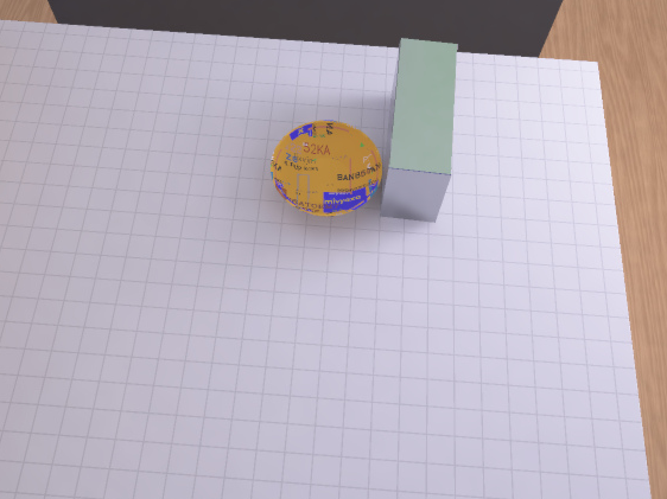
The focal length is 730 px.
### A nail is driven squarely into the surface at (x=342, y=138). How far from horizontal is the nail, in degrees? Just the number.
46

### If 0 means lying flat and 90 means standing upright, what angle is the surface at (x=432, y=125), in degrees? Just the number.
0

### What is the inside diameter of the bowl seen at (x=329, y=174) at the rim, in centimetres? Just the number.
16

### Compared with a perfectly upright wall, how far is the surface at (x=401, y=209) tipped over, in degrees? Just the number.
0

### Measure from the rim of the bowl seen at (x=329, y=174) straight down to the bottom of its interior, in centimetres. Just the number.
4

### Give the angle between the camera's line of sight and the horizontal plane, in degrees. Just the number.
65

